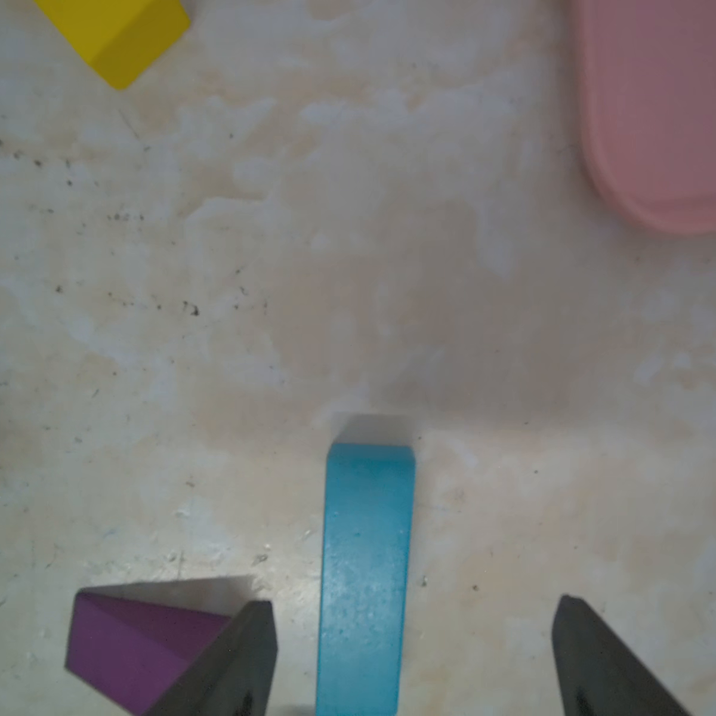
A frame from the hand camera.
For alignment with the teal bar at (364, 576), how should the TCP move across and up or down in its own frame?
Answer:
1.9cm left, 2.8cm down.
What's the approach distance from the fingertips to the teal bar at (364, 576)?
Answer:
3.1cm.
